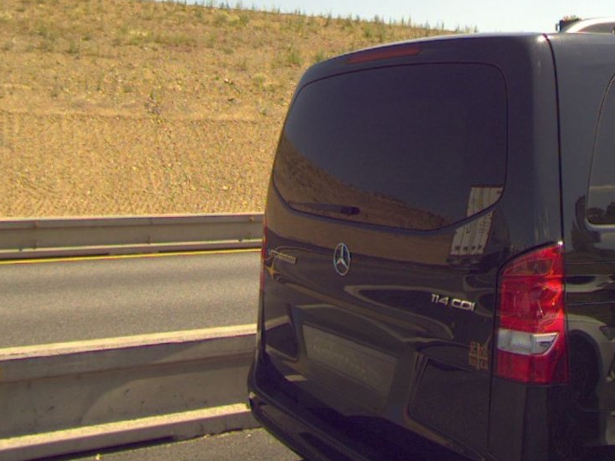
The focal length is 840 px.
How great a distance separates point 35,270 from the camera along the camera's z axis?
373 inches

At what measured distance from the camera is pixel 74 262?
996 centimetres

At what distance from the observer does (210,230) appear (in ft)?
5.93

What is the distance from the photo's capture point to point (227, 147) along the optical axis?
1.89 metres

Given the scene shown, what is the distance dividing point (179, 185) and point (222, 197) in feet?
0.40

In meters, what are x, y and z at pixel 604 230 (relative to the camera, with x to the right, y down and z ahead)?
(0.87, 0.00, 2.42)

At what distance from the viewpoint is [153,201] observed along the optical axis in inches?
69.9

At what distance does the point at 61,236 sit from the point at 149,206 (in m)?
9.76

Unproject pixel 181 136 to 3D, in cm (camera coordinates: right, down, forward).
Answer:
(-27, -20, 183)

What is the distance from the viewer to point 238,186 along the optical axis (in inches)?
74.2

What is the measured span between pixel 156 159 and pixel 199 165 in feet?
0.39

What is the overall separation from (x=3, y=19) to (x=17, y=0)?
2.46 meters

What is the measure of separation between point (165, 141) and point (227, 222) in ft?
0.74

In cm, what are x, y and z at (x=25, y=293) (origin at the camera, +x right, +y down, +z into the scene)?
(-268, 56, 818)

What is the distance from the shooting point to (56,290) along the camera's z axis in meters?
8.26

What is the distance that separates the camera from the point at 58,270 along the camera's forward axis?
31.2 feet

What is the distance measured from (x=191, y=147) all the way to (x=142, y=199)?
0.19 metres

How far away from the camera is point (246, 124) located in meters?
1.94
